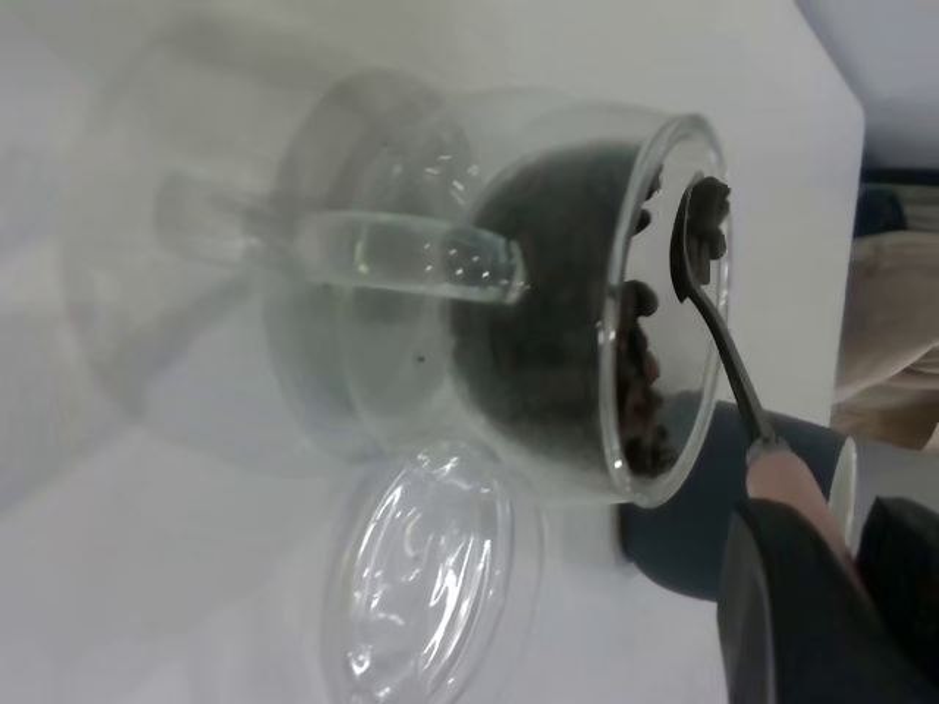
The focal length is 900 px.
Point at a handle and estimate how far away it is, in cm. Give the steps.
Pixel: (210, 223)
Endpoints: (156, 212), (524, 277)
Size in the image = sqrt((524 - 156)^2 + (277 - 212)^2) = 374 px
Real size ≈ 7.4 cm
Depth = focal length * real size / size in the image = 900 * 7.4 / 374 = 17.8 cm
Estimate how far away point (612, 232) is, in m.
0.176
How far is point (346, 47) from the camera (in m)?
0.219
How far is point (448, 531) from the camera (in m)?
0.288
